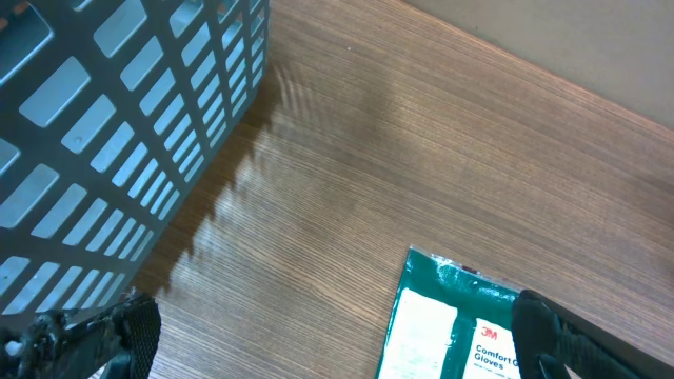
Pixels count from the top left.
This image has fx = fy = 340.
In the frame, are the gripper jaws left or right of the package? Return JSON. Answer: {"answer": "left"}
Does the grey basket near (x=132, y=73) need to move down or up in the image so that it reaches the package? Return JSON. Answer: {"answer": "down"}
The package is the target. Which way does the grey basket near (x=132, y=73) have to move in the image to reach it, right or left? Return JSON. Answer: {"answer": "right"}
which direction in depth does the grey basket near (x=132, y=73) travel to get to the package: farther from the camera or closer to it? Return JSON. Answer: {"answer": "farther"}
